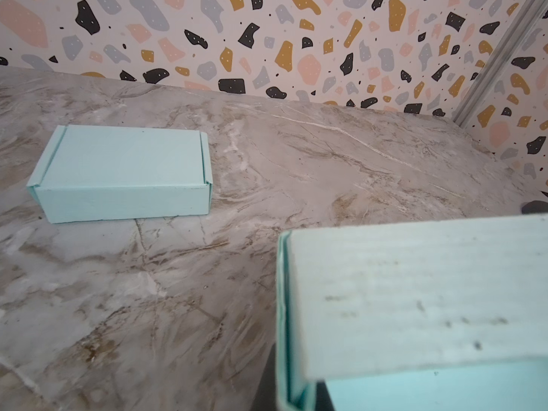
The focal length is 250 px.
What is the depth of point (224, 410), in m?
0.185
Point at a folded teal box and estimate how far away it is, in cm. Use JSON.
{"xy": [121, 175], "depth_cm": 25.5}
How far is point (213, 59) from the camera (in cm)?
51.1
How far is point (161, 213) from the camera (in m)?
0.279
